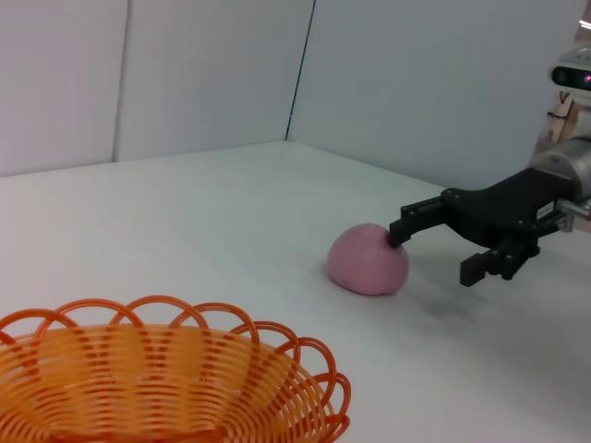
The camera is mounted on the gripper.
Of pixel (340, 131) and pixel (499, 283), which one is farther from the camera? Reply in plain English.
Answer:
Pixel (340, 131), by depth.
How far does the camera sit from pixel (198, 267) in centimeters? Reply in plain English.
Answer:
41.9 cm from the camera.
Depth of pixel (343, 113) from the viewer in centimeters? Reply in plain English.
Answer:
86.4 cm or so.
I'm trying to tell which is farther from the camera, pixel (290, 331) or pixel (281, 194). Reply in plain English.
Answer:
Looks like pixel (281, 194).
Give an estimate of the distance between pixel (198, 267) and pixel (343, 113). In centimeters, please. Reply in plain English.
Answer:
51.2 cm
